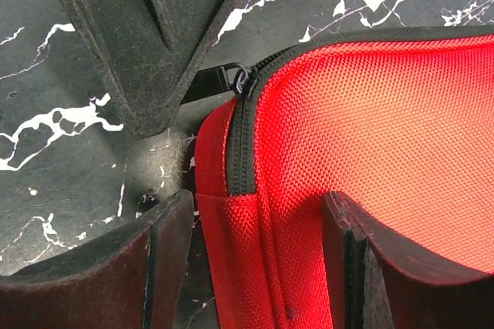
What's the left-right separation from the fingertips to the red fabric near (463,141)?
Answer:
Right: 9.1 cm
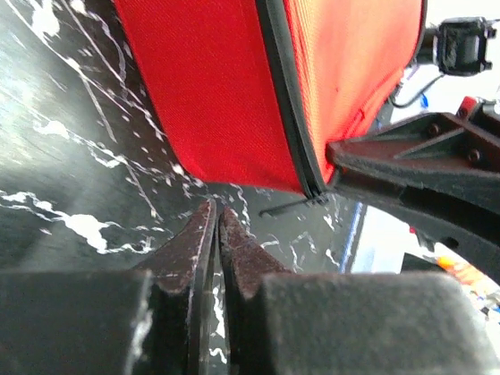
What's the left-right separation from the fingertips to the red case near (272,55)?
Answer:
Right: 2.2 cm
